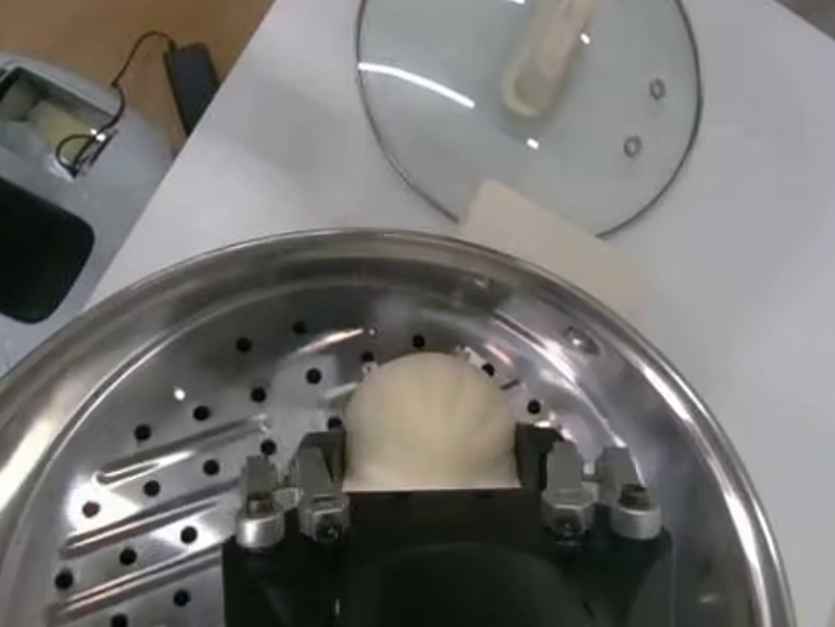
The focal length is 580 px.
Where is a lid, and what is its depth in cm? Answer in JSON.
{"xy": [528, 96], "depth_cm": 40.4}
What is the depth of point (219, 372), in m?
0.243
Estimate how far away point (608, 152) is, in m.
0.446
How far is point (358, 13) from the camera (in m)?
0.435
